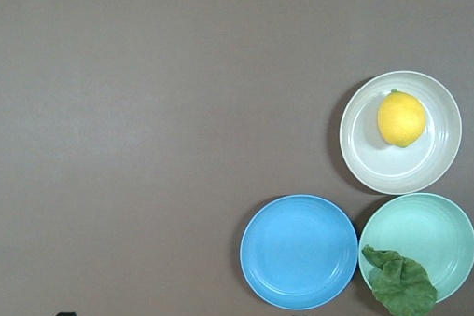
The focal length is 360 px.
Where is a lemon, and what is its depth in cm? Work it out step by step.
Location: (402, 114)
Endpoints: (389, 143), (412, 96)
Size in the image = sqrt((412 - 389)**2 + (143 - 96)**2) = 52 px
Physical size ~ 7.5 cm
Distance = focal length * physical size / size in the image = 360 * 7.5 / 52 = 51.9 cm
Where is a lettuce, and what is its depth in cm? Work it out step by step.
Location: (404, 288)
Endpoints: (377, 299), (415, 261)
Size in the image = sqrt((415 - 377)**2 + (299 - 261)**2) = 54 px
Physical size ~ 9.2 cm
Distance = focal length * physical size / size in the image = 360 * 9.2 / 54 = 61.3 cm
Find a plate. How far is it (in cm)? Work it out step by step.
Location: (299, 251)
Endpoints: (240, 252), (356, 252)
Size in the image = 356 - 240 = 116 px
Physical size ~ 19.6 cm
Distance = focal length * physical size / size in the image = 360 * 19.6 / 116 = 60.8 cm
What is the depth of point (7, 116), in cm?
60.3
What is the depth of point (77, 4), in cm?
58.2
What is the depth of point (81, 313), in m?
0.643
